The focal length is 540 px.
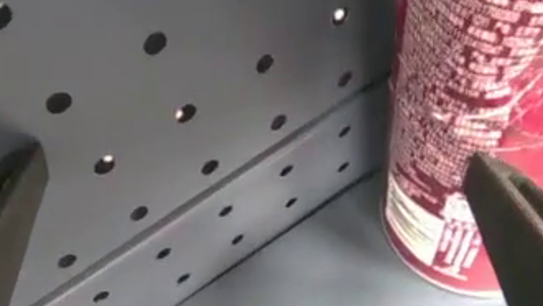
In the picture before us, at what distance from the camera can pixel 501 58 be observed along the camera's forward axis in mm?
114

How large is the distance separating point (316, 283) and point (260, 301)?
2.2 cm

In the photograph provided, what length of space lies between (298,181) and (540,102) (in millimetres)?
91

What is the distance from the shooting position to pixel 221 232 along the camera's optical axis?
186 millimetres

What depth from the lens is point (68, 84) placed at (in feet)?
0.37

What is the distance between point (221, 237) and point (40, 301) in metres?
0.07

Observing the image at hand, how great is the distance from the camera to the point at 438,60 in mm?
125

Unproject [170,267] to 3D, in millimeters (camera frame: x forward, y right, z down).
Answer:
(181, -35, 40)

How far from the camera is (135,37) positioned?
116 mm

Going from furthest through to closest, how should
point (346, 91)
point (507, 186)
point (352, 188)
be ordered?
point (352, 188), point (346, 91), point (507, 186)

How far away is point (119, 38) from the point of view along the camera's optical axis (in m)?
0.11

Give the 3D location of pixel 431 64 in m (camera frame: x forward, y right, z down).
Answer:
(0.128, 0.036, -0.020)

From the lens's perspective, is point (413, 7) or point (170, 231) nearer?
point (413, 7)

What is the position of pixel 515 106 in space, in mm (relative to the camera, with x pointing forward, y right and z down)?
(122, 52, -10)

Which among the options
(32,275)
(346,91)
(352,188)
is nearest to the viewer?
(32,275)

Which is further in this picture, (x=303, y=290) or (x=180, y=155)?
(x=303, y=290)

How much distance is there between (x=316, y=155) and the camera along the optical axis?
0.626 ft

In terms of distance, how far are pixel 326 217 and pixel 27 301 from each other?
0.12 metres

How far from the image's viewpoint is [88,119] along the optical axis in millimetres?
122

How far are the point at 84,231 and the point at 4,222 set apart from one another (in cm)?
4.9

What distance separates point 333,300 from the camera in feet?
0.64

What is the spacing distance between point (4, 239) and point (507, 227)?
100 millimetres

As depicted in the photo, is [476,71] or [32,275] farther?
[32,275]
